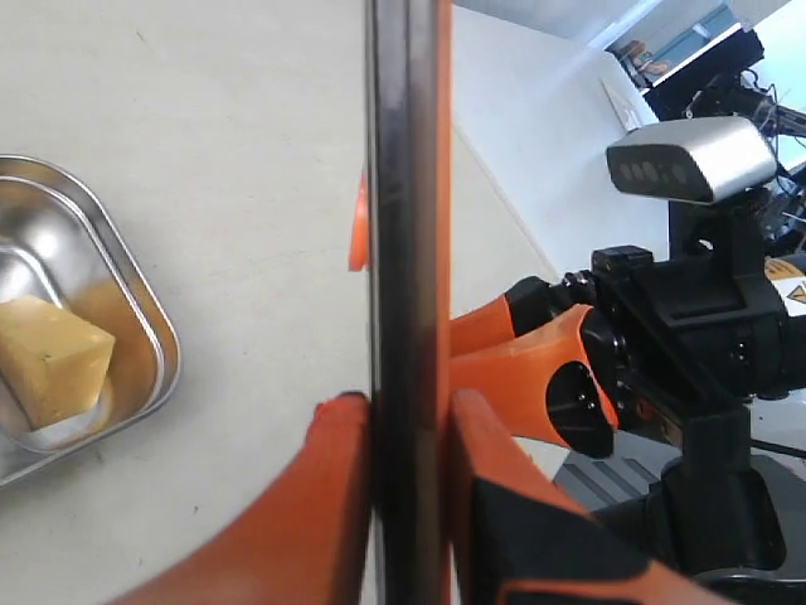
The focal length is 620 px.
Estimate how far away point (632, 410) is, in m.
0.228
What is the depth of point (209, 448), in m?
0.378
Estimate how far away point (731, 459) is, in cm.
20.4
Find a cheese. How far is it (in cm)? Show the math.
Position in the image: (54, 353)
Opposite edges: (57, 308), (57, 421)
Size in the image = 421 − 308 = 113 px
True size ≈ 5.7 cm
Distance = focal length × true size / size in the image = 620 × 5.7 / 113 = 31.3 cm
